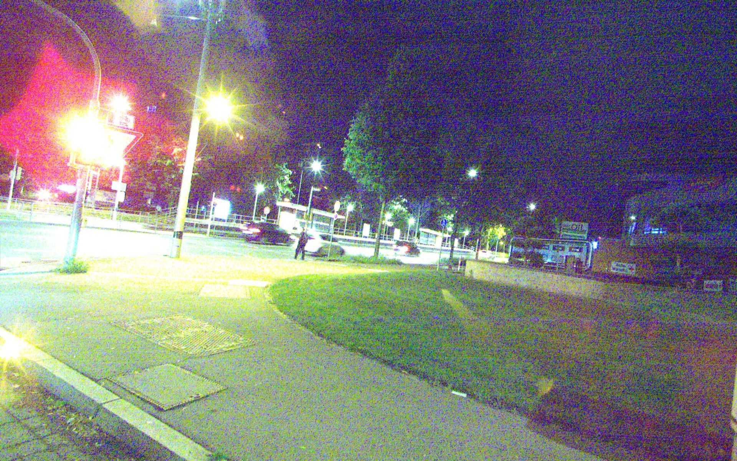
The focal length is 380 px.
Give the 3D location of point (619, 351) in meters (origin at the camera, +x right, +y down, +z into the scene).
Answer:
(3.23, 1.37, 4.90)

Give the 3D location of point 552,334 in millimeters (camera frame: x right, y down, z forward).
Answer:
(2566, 1261, 5323)

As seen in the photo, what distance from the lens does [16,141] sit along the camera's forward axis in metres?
40.0

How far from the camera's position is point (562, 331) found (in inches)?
214

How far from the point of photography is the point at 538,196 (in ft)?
197

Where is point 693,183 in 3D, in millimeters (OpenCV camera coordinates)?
(36080, -6212, 42270)

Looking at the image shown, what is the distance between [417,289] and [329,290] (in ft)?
6.33

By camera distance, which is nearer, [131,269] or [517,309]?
[517,309]

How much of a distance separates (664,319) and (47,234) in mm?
21028

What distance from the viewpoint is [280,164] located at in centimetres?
5789

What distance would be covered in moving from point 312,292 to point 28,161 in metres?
56.2

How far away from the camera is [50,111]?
138 feet

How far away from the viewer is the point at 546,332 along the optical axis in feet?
17.5

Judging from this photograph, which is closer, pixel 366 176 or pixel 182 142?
pixel 366 176

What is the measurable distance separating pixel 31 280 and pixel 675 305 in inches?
513

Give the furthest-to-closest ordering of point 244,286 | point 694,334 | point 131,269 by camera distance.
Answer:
point 131,269 → point 244,286 → point 694,334

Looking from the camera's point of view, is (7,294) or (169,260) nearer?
(169,260)

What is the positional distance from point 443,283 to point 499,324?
213 cm

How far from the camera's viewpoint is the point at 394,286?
7777 mm

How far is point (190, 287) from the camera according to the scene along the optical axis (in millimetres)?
8021

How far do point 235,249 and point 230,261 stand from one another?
25.6 ft

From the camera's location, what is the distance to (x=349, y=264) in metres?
20.3

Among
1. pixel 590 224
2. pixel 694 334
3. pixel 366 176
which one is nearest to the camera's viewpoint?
pixel 694 334
